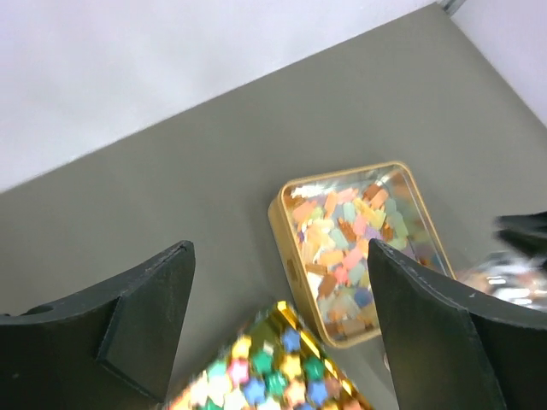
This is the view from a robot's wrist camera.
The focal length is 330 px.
Question: In terms of depth, which comes first from the camera: the spot at pixel column 284, row 327 or the spot at pixel column 214, row 133?
Answer: spot at pixel column 284, row 327

Question: Say the depth of the spot at pixel column 65, row 132. I need it in cm.
Answer: 33.0

Question: Tell which is farther away: the spot at pixel column 463, row 51 or the spot at pixel column 401, row 245.
Answer: spot at pixel column 463, row 51

Question: If you stretched a string from the spot at pixel column 508, row 27 straight to the spot at pixel column 214, row 133, how long would it be in cm?
Answer: 61.5

Question: Quick check: how far is the spot at pixel column 463, row 51 from the spot at pixel column 65, row 132 in cm?
Answer: 68.7

Question: How much distance separates the camera from the spot at pixel column 92, row 16 in cm?
Answer: 24.6

Question: Please report the distance between the lens and the spot at pixel column 508, row 27. I need it in cm.
Answer: 63.3

Question: Straight-line distance, the spot at pixel column 284, row 327 to the spot at pixel column 92, row 16 in cm?
Answer: 32.9

